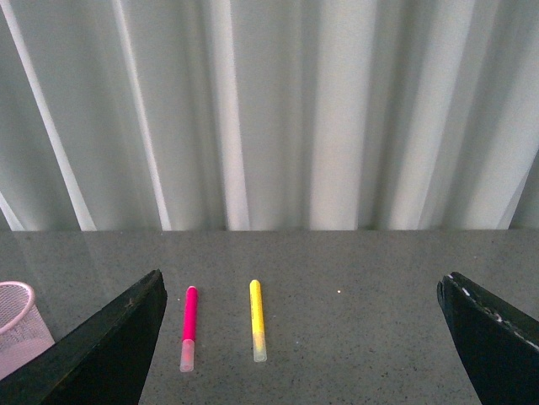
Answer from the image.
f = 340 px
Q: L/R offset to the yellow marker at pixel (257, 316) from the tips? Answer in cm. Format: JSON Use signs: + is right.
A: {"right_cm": -2.6}
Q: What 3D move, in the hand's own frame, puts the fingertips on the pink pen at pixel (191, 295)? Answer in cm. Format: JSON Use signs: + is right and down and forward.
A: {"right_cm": -12.2, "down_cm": 28.2, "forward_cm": 27.6}
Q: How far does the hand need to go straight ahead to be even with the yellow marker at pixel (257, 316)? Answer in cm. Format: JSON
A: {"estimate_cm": 23.8}
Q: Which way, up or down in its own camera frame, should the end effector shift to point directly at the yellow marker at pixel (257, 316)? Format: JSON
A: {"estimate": "down"}
